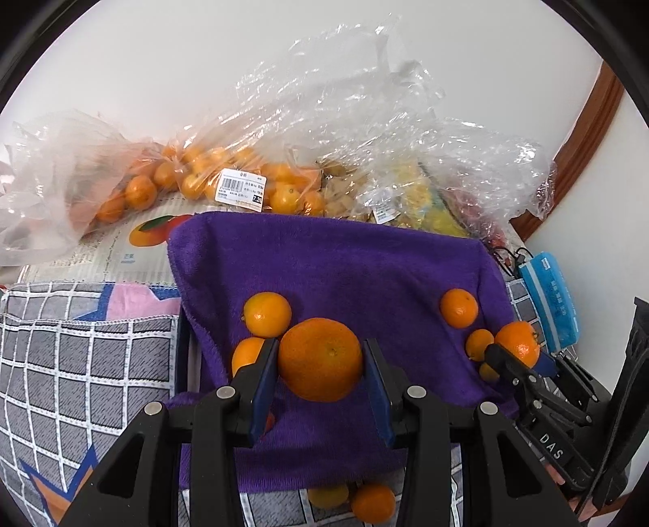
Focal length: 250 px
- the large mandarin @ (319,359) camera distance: 100 mm
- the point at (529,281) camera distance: 294 mm
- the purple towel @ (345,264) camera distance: 241 mm
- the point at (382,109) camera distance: 229 mm
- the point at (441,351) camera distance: 214 mm
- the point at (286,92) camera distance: 192 mm
